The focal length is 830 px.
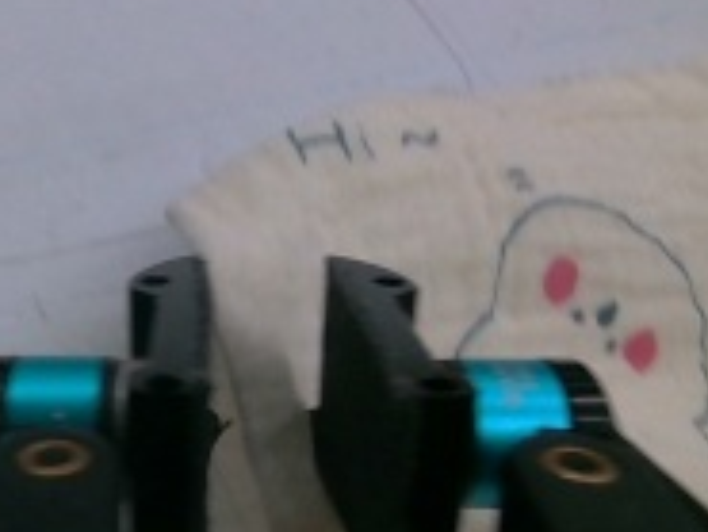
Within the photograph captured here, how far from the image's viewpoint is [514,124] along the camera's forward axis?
0.671 feet

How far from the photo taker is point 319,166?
0.174 metres

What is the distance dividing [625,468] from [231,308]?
0.078 metres

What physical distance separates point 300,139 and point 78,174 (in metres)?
0.047

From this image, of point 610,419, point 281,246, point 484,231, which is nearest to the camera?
point 610,419

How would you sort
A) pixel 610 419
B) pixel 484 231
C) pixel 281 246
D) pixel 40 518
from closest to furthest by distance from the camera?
pixel 40 518 < pixel 610 419 < pixel 281 246 < pixel 484 231

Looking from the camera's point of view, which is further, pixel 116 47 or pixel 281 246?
pixel 116 47

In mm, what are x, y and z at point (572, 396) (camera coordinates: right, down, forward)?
(20, 13, 86)

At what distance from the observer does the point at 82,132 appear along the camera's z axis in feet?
0.541

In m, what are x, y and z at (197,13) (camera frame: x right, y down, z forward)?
(-0.038, -0.060, 0.197)

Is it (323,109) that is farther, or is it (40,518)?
(323,109)

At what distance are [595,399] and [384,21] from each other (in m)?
0.151

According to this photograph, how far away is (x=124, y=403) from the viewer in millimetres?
76

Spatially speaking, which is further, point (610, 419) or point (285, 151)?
point (285, 151)

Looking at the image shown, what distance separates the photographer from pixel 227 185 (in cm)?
16.4

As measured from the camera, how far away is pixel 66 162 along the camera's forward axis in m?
0.159

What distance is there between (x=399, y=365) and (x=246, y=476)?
4.4 cm

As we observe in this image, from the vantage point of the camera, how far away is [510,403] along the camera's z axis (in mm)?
83

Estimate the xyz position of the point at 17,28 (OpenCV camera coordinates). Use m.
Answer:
(-0.075, -0.053, 0.176)

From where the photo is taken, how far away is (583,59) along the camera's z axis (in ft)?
0.760

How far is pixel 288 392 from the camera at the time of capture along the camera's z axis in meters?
0.130

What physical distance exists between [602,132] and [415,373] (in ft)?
0.478
